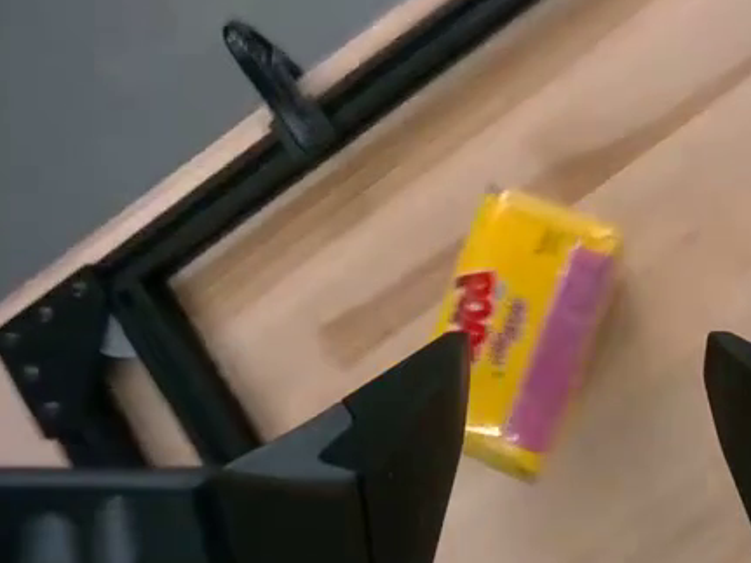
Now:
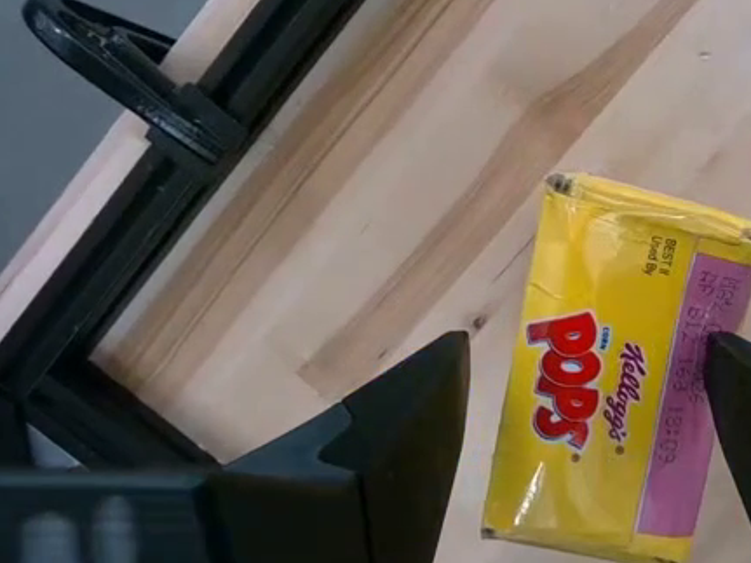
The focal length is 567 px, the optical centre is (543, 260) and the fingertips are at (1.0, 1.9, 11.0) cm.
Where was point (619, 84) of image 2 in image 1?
[621, 166]
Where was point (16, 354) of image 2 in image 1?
[120, 260]
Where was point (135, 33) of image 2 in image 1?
[285, 59]
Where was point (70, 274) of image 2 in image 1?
[177, 213]
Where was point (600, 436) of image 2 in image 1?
[485, 361]
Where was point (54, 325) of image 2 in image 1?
[154, 247]
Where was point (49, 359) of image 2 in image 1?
[142, 271]
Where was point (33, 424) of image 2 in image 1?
[115, 315]
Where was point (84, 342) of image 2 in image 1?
[169, 266]
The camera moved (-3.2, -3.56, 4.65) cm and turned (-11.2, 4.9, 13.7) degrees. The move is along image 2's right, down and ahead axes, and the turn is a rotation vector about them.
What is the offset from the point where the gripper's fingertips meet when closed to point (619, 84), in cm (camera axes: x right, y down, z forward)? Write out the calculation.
In image 1: (621, 166)
Lens distortion: small
Without the rotation = (621, 166) rotated by (11.2, -4.9, -13.7) degrees = (536, 38)
Parallax in x = 536 − 619 = -83 px
Pixels from centre = 536 − 543 = -7 px
Depth = (focal length × move right − pixels from centre × move ahead) / parallax = (567 × (-3.2) − (-7) × 4.65) / (-83) = (-1814.4 − (-32.55)) / (-83) = -1781.85 / (-83) = 21.5 cm
Right of the camera = (x − centre x) × depth / focal length = (619 − 543) × 21.5 / 567 = 2.9 cm
Down from the camera = (y − centre y) × depth / focal length = (84 − 260) × 21.5 / 567 = -6.7 cm
From the fingertips = (right, down, depth) − fingertips = (2.9, -6.7, 21.5) − (1.0, 1.9, 11.0) = (1.9, -8.6, 10.5) cm
Between the fingers? no
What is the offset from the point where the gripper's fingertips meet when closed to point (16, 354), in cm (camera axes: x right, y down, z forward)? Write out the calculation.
In image 1: (120, 260)
Lens distortion: small
Without the rotation = (120, 260) rotated by (11.2, -4.9, -13.7) degrees = (38, 260)
Parallax in y = 260 − 354 = -94 px
Pixels from centre = 260 − 260 = 0 px
Depth = (focal length × move down − pixels from centre × move ahead) / parallax = (567 × (-3.56) − 0 × 4.65) / (-94) = (-2018.52 − 0) / (-94) = -2018.52 / (-94) = 21.5 cm
Right of the camera ≈ -20.3 cm
Down from the camera ≈ 3.6 cm
From the fingertips = (right, down, depth) − fingertips = (-20.3, 3.6, 21.5) − (1.0, 1.9, 11.0) = (-21.3, 1.7, 10.5) cm
Between the fingers? no
